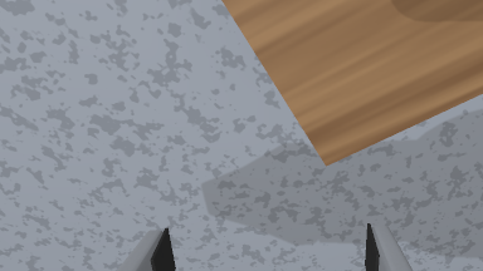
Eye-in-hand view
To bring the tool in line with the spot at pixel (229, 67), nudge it left.
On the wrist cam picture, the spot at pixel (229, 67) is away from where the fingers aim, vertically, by 5 cm up.
